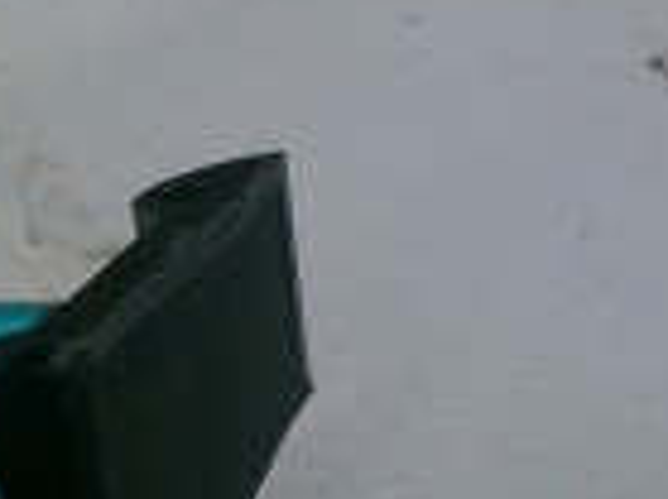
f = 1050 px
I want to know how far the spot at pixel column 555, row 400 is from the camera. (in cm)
Approximately 16.1 cm
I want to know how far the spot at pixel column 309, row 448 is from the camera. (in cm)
Approximately 16.4 cm
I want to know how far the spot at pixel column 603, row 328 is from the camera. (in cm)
Approximately 16.9 cm
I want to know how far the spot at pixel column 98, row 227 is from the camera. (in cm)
Approximately 20.4 cm
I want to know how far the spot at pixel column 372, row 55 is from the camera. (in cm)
Approximately 22.9 cm
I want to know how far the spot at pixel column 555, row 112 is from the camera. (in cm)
Approximately 20.8 cm
